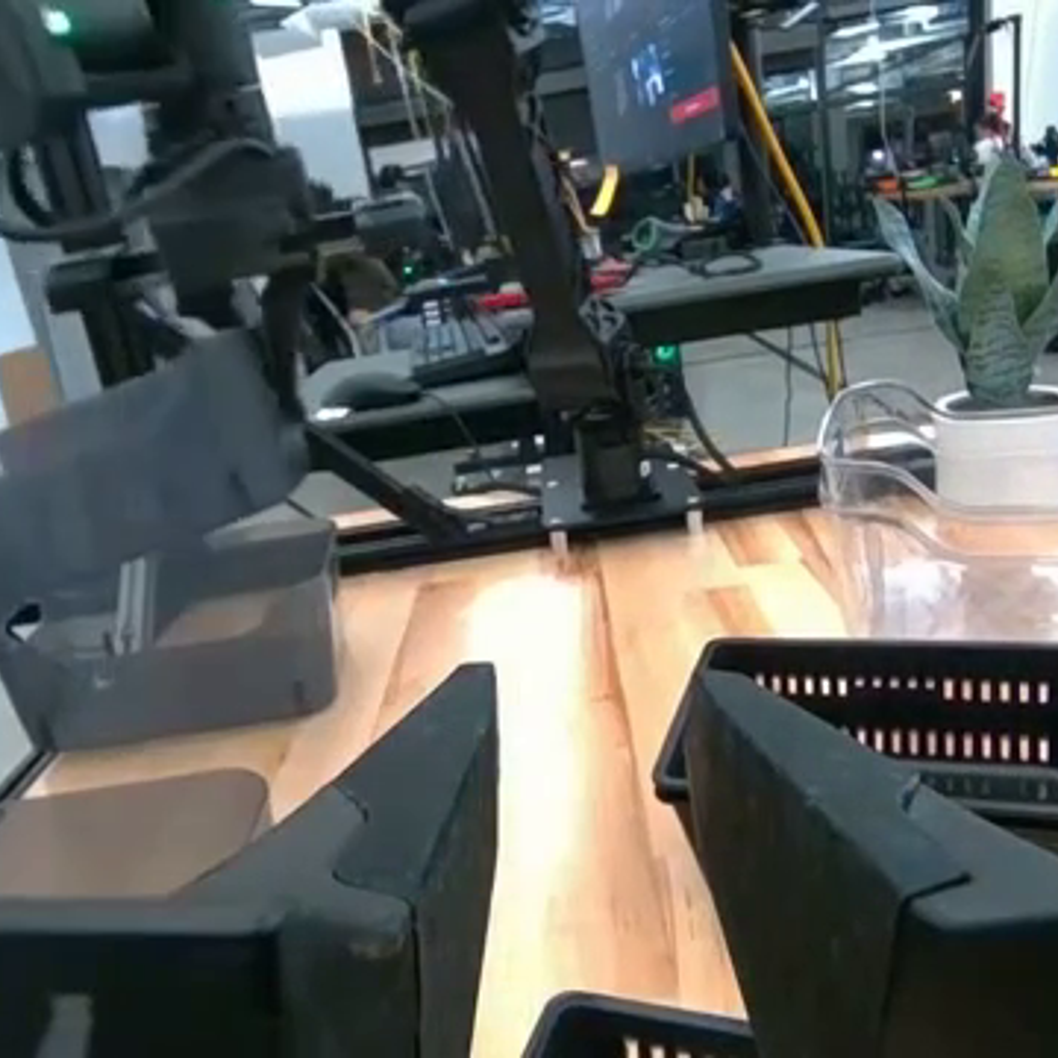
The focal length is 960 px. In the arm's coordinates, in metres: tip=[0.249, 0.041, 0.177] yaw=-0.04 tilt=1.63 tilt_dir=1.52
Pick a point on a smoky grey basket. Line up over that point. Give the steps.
Smoky grey basket: at (83, 504)
Where the gripper would land: below the image
Error right in the image ≈ -0.232 m
Error up in the image ≈ 0.348 m
Image right, in the arm's axes = (cos(yaw), sin(yaw)) = (cos(-0.04), sin(-0.04)) = (0.999, -0.040)
Image up, in the arm's axes = (-sin(yaw), cos(yaw)) = (0.040, 0.999)
Move = error right × image right + error up × image up = -0.232 × (0.999, -0.040) + 0.348 × (0.040, 0.999) = (-0.218, 0.357) m
Goal = tip + move = (0.249, 0.041) + (-0.218, 0.357) = (0.031, 0.398) m
Length of the move = √((-0.218)² + 0.357²) = 0.418 m
Lined up before the move (within 0.02 m)? 0.418 ≥ 0.02, so no
